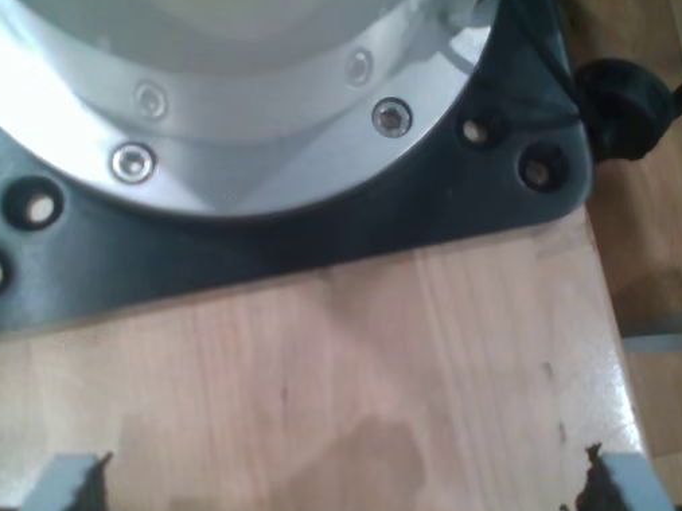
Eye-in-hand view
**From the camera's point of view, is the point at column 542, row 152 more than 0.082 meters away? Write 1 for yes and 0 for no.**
1

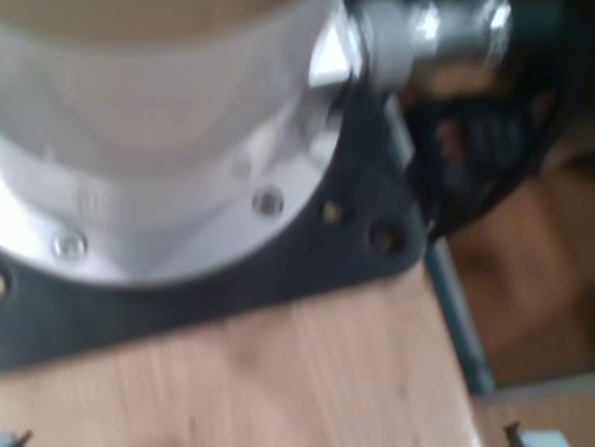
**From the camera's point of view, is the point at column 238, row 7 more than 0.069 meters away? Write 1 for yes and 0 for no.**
1

